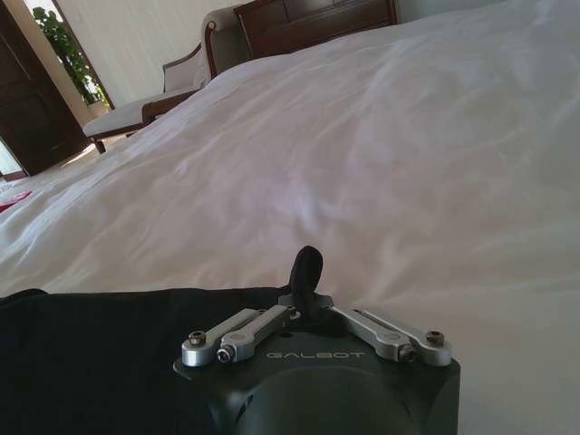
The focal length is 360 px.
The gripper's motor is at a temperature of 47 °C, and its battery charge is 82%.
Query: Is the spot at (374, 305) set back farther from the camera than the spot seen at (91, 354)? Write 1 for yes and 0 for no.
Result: 0
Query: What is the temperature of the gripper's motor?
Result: The gripper's motor is at 47 °C.
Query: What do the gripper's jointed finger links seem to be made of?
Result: They seem to be made of metal.
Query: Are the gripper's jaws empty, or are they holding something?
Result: Holding some fabric
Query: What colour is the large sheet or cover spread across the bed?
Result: The bed cover is white.
